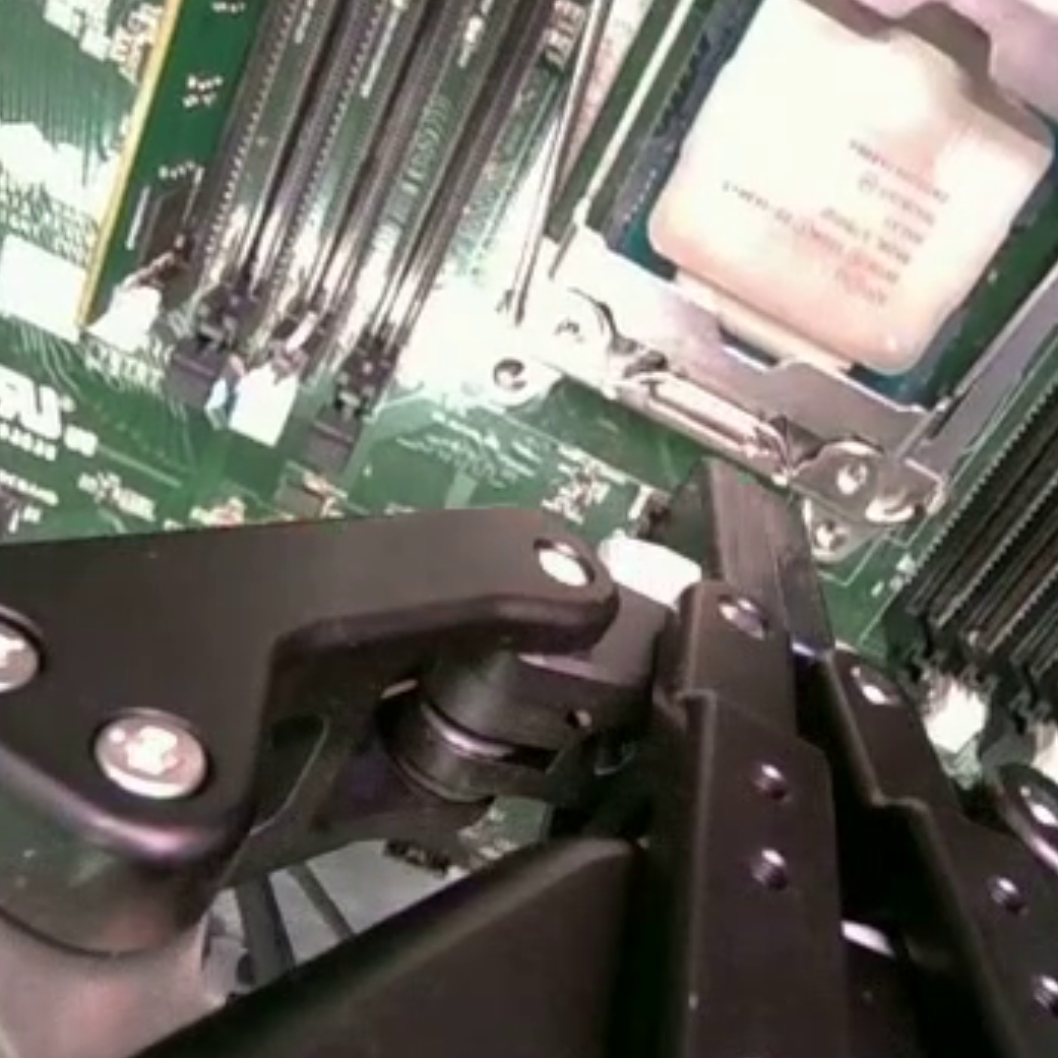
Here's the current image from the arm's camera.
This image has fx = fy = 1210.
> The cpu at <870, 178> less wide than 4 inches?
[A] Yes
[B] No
[A] Yes
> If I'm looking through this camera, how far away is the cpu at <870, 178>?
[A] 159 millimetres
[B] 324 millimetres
[A] 159 millimetres
